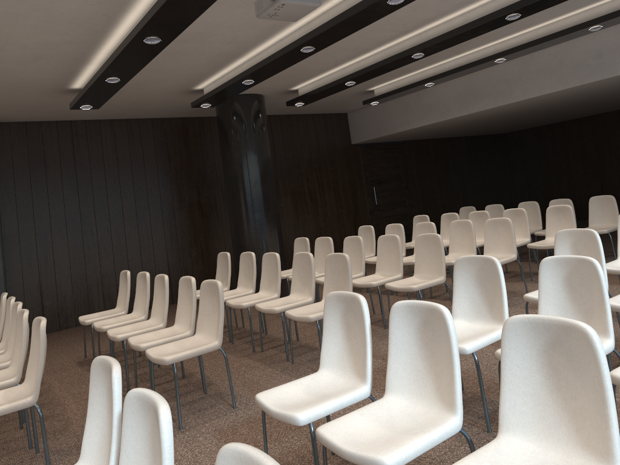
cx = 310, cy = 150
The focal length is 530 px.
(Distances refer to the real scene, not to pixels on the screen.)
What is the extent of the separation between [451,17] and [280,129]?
532 centimetres

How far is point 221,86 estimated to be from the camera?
6.69 m

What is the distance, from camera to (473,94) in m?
8.82

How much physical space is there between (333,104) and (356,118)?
1.22 m

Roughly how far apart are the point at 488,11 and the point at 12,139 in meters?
6.81

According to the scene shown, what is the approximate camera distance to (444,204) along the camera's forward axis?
12836 mm

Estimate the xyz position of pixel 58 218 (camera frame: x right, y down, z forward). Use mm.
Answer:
(-3817, 1027, 8051)

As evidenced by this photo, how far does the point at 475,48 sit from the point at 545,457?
622cm

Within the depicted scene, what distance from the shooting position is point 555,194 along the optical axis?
1350 cm

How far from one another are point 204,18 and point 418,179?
8.64 meters

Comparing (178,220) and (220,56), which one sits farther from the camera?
(178,220)

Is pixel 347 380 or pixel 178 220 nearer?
pixel 347 380

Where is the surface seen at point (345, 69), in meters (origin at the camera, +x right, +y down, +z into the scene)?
(0.49, -1.12, 7.37)

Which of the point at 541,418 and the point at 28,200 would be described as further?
the point at 28,200

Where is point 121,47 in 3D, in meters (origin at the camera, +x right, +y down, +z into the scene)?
(-1.65, -0.90, 4.66)

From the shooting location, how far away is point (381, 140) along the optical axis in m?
11.6

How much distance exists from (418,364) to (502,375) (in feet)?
1.59

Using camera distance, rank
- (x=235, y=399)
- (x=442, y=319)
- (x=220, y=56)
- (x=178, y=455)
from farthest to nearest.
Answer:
1. (x=220, y=56)
2. (x=235, y=399)
3. (x=178, y=455)
4. (x=442, y=319)

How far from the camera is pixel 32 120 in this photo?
8017 millimetres

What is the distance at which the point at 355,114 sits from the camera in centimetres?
1132

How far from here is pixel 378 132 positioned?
35.3 ft

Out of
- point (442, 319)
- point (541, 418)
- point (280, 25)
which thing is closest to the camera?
point (541, 418)

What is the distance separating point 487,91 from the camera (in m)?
8.59
